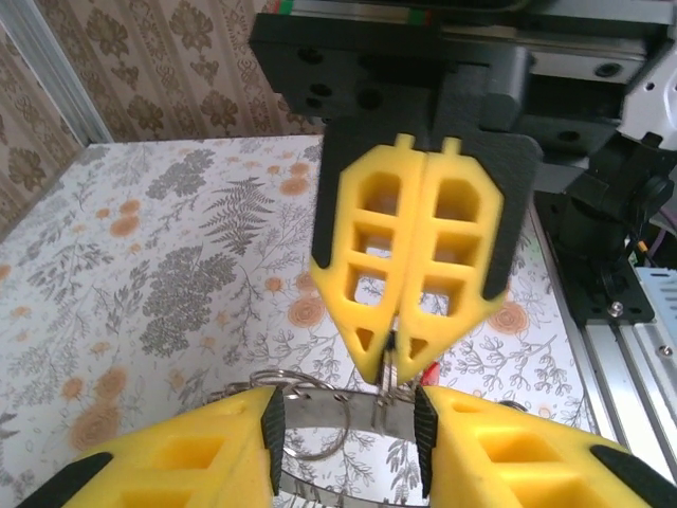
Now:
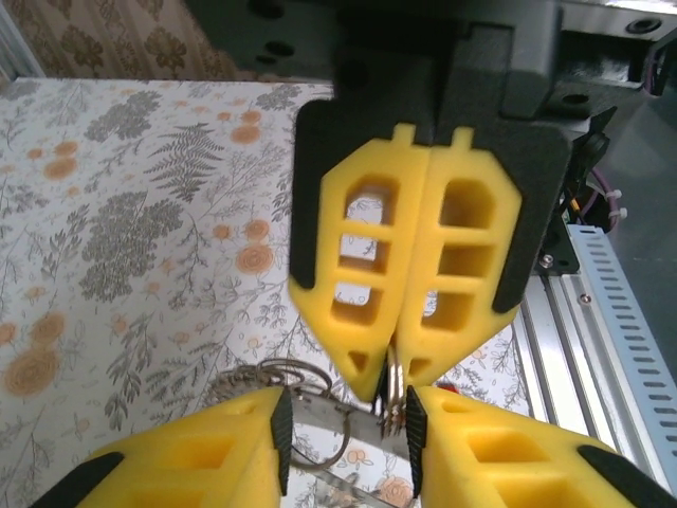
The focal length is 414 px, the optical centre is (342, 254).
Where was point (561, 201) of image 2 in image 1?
[624, 242]
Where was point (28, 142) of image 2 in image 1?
[97, 202]
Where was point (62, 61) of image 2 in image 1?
[128, 127]
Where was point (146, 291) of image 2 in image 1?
[202, 346]
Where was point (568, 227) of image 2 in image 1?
[637, 270]
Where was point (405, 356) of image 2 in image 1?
moved
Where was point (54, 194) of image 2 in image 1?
[118, 251]
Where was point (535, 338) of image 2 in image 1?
[610, 395]
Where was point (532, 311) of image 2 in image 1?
[604, 365]
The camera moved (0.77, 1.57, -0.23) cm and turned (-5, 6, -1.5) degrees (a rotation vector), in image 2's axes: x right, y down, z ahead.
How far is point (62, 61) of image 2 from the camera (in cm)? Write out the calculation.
Same point in image 1: (128, 127)
Lens distortion: small
With the camera's turn undone = (128, 127) rotated by (5, -6, 1.5) degrees = (65, 70)
Shift in y = 70 - 61 = 9 px, too small to triangulate
Estimated depth ≈ 70.0 cm
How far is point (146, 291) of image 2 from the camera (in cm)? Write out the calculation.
Same point in image 1: (202, 346)
Lens distortion: small
With the camera's turn undone = (202, 346) rotated by (5, -6, 1.5) degrees = (152, 307)
Shift in y = 307 - 291 = 16 px
Pixels from centre = 307 - 254 = 53 px
Depth = (focal length * move down - pixels from centre * move ahead) / shift = (414 * 1.57 - 53 * (-0.23)) / 16 = (649.98 - (-12.19)) / 16 = 662.17 / 16 = 41.4 cm
